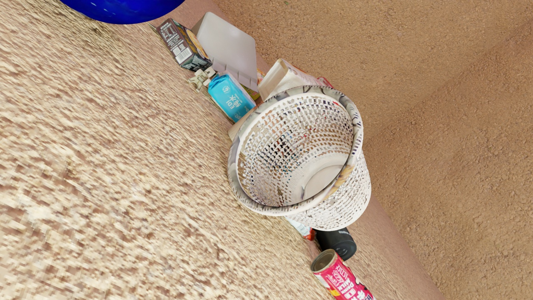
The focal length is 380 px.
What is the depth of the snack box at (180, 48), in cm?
87.3
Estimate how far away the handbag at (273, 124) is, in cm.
105.2
